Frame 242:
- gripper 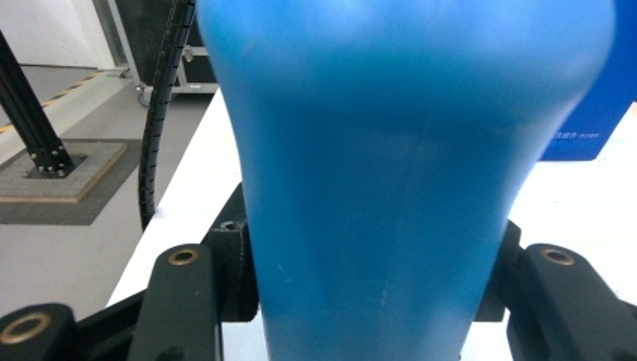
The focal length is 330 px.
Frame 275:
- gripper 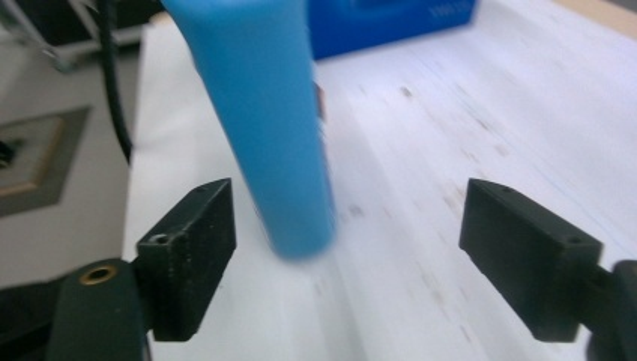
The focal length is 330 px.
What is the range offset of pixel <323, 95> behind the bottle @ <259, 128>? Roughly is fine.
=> about 194 mm
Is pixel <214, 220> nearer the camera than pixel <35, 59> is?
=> yes
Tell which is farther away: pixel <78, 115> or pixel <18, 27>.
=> pixel <18, 27>
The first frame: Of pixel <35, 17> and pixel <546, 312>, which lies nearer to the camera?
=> pixel <546, 312>
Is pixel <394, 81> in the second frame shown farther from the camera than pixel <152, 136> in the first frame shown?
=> yes
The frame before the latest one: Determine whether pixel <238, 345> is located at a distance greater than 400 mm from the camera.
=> no
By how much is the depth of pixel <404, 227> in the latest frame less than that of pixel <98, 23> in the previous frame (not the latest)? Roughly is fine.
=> 1898 mm
